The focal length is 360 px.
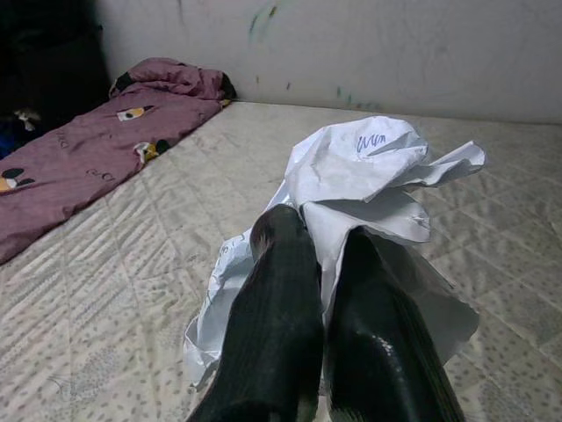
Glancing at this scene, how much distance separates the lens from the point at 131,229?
0.733 m

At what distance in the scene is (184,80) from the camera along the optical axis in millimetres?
1290

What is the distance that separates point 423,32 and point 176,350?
1066 mm

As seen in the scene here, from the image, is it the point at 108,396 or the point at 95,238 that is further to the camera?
the point at 95,238

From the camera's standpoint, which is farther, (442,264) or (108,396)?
(442,264)

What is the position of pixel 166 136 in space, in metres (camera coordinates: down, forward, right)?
(-0.206, 1.041, -0.332)

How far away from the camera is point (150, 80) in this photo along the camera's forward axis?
1351 millimetres

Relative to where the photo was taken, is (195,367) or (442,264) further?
(442,264)

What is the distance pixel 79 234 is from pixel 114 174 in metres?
0.211

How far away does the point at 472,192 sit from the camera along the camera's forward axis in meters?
0.787

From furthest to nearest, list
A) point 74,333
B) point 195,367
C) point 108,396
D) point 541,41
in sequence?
point 541,41, point 74,333, point 108,396, point 195,367

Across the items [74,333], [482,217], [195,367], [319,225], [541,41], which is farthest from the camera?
[541,41]

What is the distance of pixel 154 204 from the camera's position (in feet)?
2.639

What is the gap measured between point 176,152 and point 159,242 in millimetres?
393

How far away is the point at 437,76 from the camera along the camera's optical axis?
1.102 m

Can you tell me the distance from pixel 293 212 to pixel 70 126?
4.137 ft

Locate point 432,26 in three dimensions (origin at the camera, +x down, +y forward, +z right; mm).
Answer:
(-524, 1038, 439)

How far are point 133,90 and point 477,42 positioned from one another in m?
1.165

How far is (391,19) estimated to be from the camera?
3.494 feet

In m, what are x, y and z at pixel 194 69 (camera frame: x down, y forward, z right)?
(-0.500, 1.292, -0.311)

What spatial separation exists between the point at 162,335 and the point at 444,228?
536 mm

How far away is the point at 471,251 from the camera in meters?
0.634

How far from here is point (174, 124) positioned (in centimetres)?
110.6
